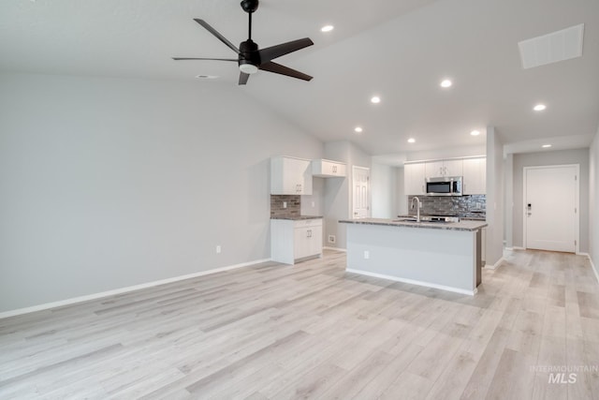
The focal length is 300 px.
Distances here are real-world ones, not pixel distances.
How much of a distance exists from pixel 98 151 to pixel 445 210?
7004 mm

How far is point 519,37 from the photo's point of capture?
330 centimetres

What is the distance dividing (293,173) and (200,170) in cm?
191

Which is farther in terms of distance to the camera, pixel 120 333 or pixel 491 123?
pixel 491 123

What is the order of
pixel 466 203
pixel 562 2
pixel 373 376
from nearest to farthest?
pixel 373 376
pixel 562 2
pixel 466 203

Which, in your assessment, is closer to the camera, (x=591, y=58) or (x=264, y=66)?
(x=264, y=66)

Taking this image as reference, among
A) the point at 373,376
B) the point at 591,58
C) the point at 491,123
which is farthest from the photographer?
the point at 491,123

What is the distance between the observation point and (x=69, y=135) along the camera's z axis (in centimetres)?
374

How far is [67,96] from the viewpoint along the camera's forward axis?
3715mm

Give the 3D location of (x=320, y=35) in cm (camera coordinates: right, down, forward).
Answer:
(24, -192, 349)

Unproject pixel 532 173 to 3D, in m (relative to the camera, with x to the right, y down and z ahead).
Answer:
(5.82, -0.66, 7.52)

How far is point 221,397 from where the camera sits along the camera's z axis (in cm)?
197

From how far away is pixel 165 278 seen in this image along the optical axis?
4.59 metres

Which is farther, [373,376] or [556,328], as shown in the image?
[556,328]

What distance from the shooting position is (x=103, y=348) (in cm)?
264

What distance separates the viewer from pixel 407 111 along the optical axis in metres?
5.34

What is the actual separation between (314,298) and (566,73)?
423 cm

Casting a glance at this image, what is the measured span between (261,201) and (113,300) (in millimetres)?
2972

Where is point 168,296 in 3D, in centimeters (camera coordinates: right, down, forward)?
(-173, 128, 399)

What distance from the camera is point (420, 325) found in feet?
10.0

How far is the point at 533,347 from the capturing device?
8.59 feet

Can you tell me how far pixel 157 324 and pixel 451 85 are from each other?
491 cm

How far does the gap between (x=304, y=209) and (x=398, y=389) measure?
200 inches
